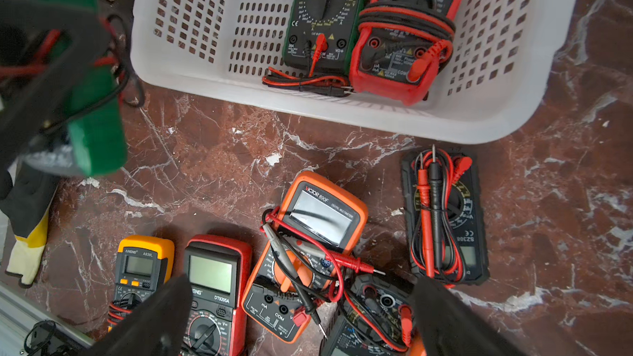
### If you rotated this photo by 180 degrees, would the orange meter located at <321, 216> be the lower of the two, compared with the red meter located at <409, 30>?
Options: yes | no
no

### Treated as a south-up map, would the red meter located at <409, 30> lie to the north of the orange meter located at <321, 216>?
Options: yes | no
no

